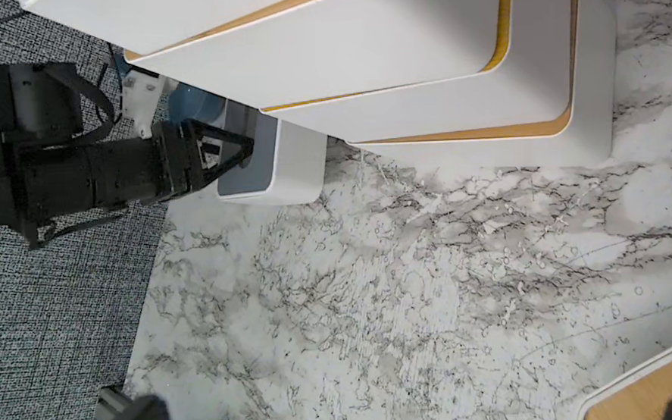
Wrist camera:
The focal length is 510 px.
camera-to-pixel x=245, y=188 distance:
53.9 centimeters
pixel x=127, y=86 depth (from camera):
86.1 centimeters
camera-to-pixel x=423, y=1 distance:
20.2 centimeters
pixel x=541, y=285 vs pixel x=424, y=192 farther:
pixel x=424, y=192
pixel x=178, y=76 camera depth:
32.9 centimeters
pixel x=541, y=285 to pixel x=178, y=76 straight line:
30.6 centimeters
